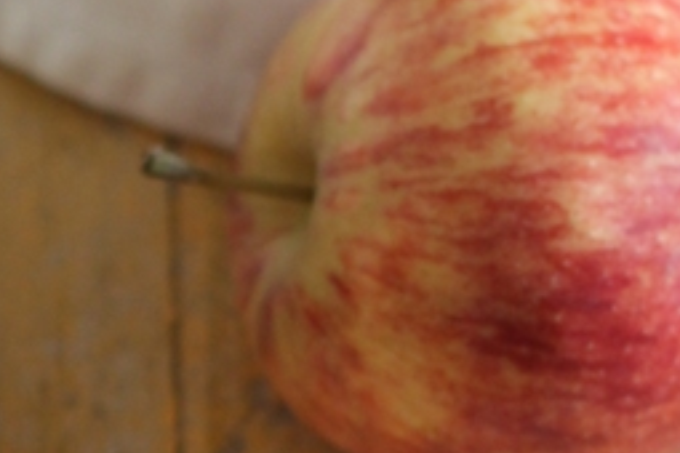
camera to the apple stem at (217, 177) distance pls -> 484 millimeters
